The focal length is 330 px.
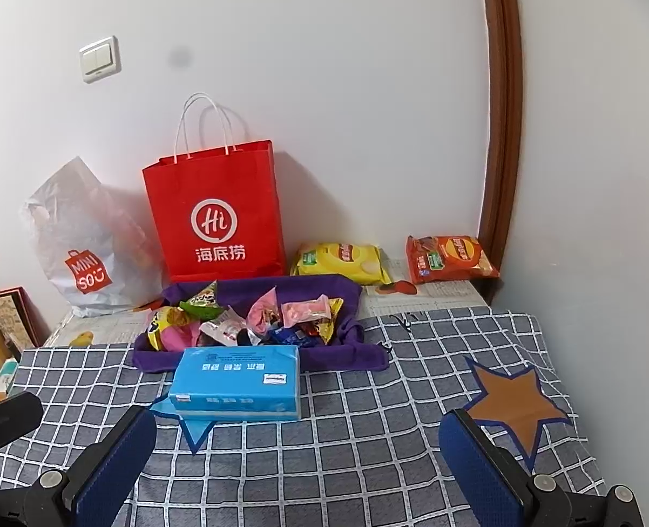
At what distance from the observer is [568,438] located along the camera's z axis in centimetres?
30.3

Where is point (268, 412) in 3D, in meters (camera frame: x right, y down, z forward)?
(-0.064, 0.173, 0.356)

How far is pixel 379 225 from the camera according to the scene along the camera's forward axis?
2.342 feet

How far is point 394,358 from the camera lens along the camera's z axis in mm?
456

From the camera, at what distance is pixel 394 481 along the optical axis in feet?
0.944

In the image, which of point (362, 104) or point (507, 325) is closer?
point (507, 325)

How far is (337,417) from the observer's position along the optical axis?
1.231ft

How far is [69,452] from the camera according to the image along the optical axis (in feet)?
0.959

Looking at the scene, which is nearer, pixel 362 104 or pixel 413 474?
pixel 413 474

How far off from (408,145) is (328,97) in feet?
0.611

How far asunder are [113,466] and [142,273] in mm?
599

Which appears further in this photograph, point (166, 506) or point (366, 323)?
point (366, 323)

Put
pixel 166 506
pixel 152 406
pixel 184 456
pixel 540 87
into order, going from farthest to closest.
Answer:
pixel 540 87 → pixel 152 406 → pixel 184 456 → pixel 166 506

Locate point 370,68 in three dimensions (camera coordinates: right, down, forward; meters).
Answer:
(0.092, -0.371, 0.550)

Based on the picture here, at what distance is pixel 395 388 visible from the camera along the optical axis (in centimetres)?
40.9

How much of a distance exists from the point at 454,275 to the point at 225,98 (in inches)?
22.26

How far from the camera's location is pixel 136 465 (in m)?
0.076

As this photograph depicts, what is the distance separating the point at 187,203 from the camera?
54.3 cm

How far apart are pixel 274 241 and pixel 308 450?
1.186ft

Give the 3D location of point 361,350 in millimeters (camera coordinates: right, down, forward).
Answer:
(51, 117, 442)

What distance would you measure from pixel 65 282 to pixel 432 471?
718 mm

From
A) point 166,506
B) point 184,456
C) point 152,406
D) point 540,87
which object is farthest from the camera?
point 540,87

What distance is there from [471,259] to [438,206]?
136mm
